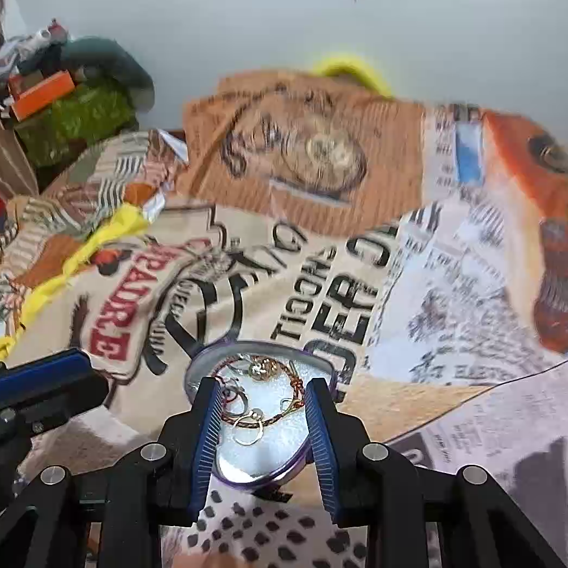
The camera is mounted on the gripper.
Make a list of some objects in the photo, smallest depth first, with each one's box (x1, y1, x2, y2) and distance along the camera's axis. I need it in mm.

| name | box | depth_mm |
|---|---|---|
| yellow round object | [312, 55, 393, 97] | 940 |
| orange box | [11, 71, 75, 121] | 941 |
| green plastic bag | [15, 79, 137, 167] | 1191 |

